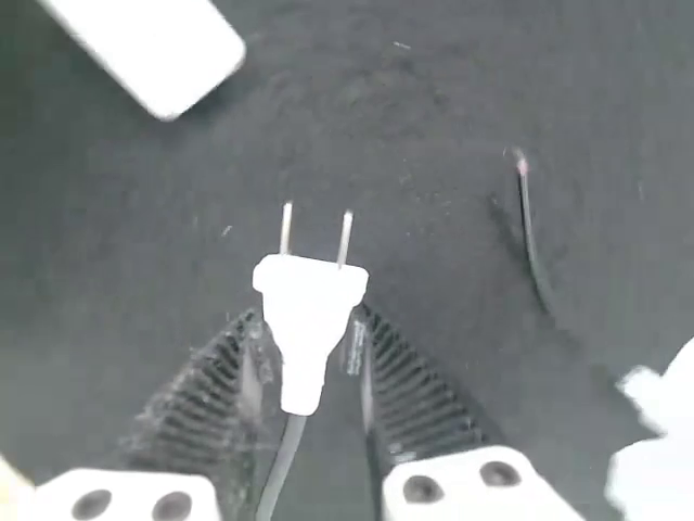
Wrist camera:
> Could you tell me how far apart the socket block located at (146, 49) and the spot at (628, 89) really are, in m?
Somewhere around 0.190 metres.
> distance from camera to the spot at (201, 111), in m?
Depth: 0.166 metres.
> In this picture, how far from the camera is the spot at (326, 253), in m?
Somewhere near 0.189 metres.
> Which lies at a shorter distance from the camera: the socket block located at (146, 49) or the spot at (671, 460)?
The socket block located at (146, 49), it seems.
> Can you tell how far the spot at (355, 45) is from the camera, in m?
About 0.175 metres from the camera.
> Is the spot at (621, 26) nearer the camera than the spot at (387, 381), or is it the reverse?
The spot at (387, 381) is nearer the lens.
> How far off is the spot at (628, 89) from whoever took this picture, in m?
Looks like 0.209 metres.
